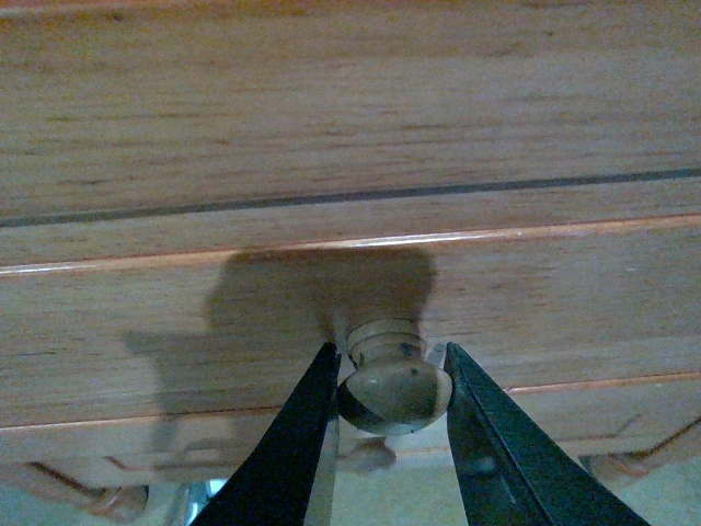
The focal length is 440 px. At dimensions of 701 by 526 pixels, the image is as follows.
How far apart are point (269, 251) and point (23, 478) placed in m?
0.20

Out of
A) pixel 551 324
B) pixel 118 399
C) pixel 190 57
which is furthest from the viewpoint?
pixel 118 399

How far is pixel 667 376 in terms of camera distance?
0.459ft

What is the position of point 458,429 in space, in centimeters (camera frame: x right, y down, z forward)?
(2.1, 3.1, 8.4)

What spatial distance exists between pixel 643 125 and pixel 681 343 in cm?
8.5

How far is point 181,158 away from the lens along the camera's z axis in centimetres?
6.3

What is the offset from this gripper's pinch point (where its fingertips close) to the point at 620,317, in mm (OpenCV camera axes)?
(55, -10, 2)

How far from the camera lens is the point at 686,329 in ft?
0.37

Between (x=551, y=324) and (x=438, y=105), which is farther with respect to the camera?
(x=551, y=324)

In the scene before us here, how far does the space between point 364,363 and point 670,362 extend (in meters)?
0.10

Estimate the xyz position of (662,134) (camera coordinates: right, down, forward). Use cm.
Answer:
(4.7, -2.0, 6.5)

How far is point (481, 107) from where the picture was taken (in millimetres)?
61

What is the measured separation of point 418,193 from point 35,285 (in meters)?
0.07

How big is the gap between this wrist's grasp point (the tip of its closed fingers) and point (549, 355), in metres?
0.05

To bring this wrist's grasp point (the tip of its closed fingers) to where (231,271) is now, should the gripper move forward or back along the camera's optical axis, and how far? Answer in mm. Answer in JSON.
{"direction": "back", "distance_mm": 22}

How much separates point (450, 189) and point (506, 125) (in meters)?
0.01

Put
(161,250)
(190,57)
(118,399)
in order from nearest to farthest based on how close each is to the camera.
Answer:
(190,57), (161,250), (118,399)

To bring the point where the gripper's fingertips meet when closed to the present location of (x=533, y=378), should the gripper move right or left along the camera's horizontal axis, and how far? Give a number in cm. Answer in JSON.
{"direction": "right", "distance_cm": 4.6}

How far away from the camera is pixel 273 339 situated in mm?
99

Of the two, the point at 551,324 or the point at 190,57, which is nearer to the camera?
the point at 190,57

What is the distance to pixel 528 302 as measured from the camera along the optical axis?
0.10m

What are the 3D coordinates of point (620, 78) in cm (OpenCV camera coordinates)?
(3.7, -2.6, 5.9)

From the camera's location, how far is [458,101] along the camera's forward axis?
60 mm

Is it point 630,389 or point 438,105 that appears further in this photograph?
point 630,389

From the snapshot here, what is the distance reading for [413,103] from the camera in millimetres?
60

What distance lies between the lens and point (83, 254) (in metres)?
0.07
